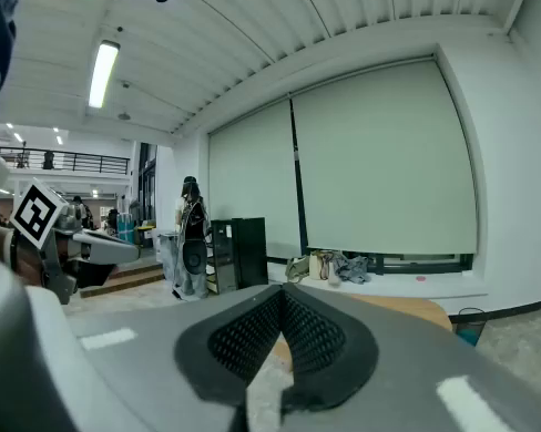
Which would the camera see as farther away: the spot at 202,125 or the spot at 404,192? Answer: The spot at 202,125.
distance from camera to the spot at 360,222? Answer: ~1.48 m.
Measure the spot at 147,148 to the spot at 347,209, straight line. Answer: ~7.31 m.
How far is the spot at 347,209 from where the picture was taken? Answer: ~1.55 m.
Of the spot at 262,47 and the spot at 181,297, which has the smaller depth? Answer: The spot at 262,47.
